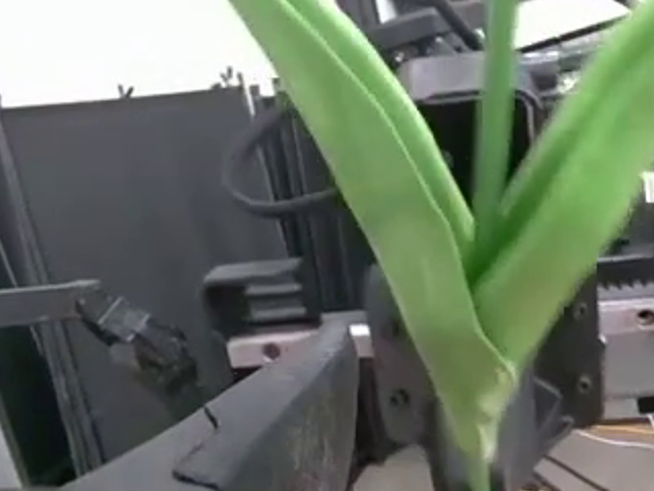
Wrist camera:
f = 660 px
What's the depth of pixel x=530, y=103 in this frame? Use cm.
around 19.4 cm

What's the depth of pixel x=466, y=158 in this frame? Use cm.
around 20.3 cm

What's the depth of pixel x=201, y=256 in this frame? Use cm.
around 258.9 cm

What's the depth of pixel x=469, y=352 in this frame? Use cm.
around 9.9 cm

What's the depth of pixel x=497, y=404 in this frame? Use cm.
around 10.6 cm

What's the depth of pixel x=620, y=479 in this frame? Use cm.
around 232.3 cm

